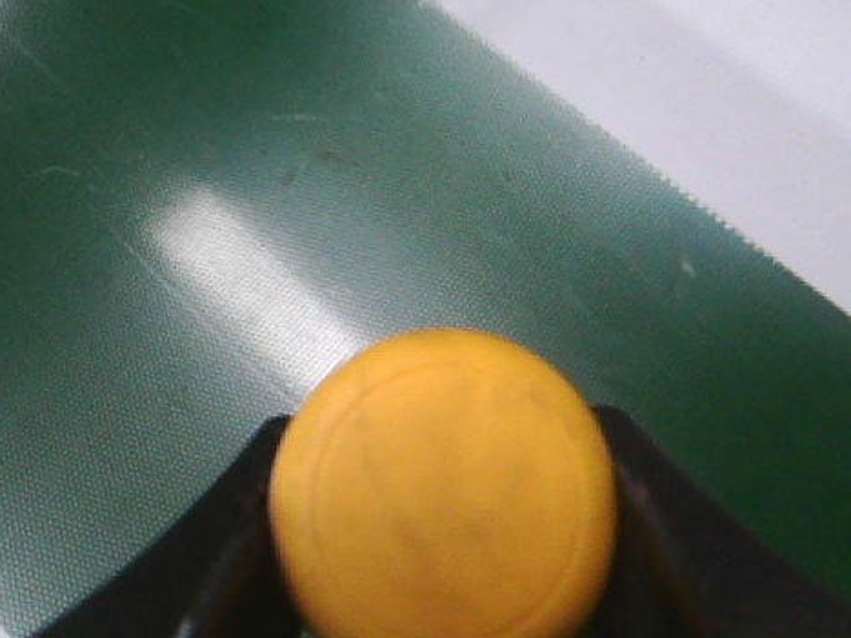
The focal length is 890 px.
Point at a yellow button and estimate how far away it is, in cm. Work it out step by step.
Location: (446, 506)
Opposite edges: (274, 541), (612, 485)
Size in pixels = √((612 - 274)² + (541 - 485)²) = 343 px
Physical size ≈ 3.5 cm
Distance from the camera = focal length · physical size / size in pixels = 890 · 3.5 / 343 = 9.1 cm
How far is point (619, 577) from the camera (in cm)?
9.4
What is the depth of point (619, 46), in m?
0.275
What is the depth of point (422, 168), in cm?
18.8
